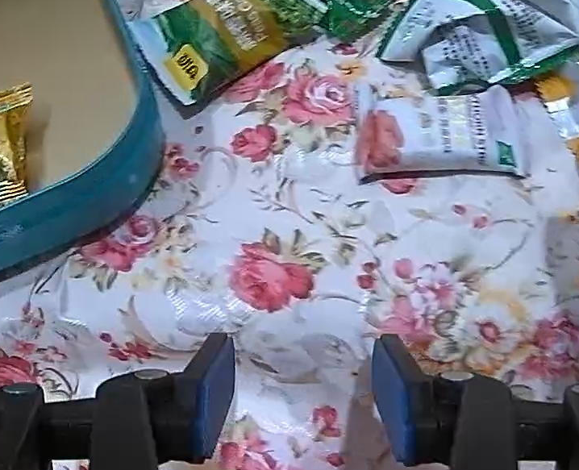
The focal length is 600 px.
Kindly provide the distance between the green packet at pixel <220, 38> and the open teal tin at pixel <131, 167>. (in centimeters) A rough figure will do.
=> ~7 centimeters
Between the green packet at pixel <220, 38> and point <325, 296>, which is nearer the lens?
=> Looks like point <325, 296>.
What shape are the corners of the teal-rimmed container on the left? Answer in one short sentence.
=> The visible corner of the container is rounded.
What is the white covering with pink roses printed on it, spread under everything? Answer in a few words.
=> A floral tablecloth
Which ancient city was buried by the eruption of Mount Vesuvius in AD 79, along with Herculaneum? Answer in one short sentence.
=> The Roman city of Pompeii was buried by the eruption.
Estimate the distance from the camera to the open teal tin at pixel <131, 167>. (in centimeters) A rough figure will do.
=> Estimated at 19 centimeters.
Given 10 centimeters, is point <93, 93> nearer the camera than that?
=> No
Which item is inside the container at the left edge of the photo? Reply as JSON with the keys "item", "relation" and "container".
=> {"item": "shiny gold packet", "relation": "in", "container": "teal-rimmed container"}
